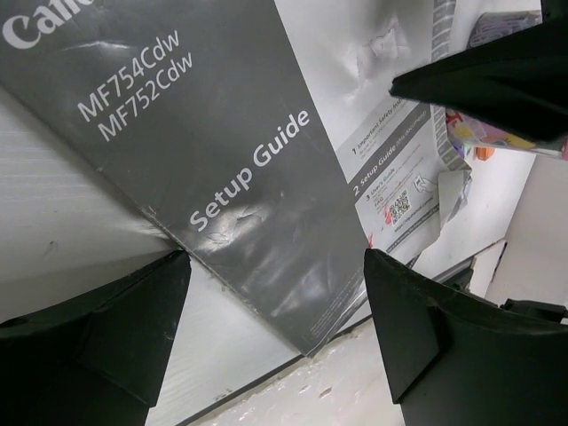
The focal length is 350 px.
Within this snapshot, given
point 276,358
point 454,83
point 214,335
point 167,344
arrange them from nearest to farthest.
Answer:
point 167,344 < point 454,83 < point 214,335 < point 276,358

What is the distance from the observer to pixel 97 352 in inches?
3.17

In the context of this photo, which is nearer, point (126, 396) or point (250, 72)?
point (126, 396)

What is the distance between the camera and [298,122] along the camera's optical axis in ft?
0.52

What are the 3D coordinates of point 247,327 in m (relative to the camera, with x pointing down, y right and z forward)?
(0.064, -0.023, 0.201)

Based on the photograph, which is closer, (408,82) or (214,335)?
(408,82)

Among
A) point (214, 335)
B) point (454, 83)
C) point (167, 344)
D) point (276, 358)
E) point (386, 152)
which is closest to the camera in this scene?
point (167, 344)

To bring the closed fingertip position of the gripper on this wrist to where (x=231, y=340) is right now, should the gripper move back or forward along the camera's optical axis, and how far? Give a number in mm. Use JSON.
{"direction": "forward", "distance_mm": 45}

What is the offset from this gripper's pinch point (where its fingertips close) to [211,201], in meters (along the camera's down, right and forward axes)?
(-0.023, -0.025, -0.006)

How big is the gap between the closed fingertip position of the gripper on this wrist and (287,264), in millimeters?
47

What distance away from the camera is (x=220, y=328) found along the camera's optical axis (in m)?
0.18

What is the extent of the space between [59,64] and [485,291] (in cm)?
81.1

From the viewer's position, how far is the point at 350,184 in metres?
0.20

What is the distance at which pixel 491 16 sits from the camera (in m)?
0.28

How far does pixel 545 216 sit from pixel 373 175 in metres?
0.63

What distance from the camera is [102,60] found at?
0.10m

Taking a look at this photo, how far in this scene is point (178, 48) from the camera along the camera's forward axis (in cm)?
11.0

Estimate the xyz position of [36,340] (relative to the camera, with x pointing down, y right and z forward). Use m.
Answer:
(0.022, -0.045, 0.062)

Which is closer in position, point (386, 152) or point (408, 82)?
point (408, 82)

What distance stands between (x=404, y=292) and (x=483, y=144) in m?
0.21

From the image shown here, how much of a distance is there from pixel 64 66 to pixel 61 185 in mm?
37

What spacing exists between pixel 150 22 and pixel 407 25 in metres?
0.13

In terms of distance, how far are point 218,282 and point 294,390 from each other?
0.469ft

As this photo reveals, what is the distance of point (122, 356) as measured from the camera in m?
0.09

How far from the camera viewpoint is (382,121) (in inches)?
7.71

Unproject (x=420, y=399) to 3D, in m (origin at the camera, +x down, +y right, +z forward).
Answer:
(0.045, 0.033, 0.086)

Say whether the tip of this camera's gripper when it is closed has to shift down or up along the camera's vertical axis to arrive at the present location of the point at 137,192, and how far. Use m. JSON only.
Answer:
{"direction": "up", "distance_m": 0.025}
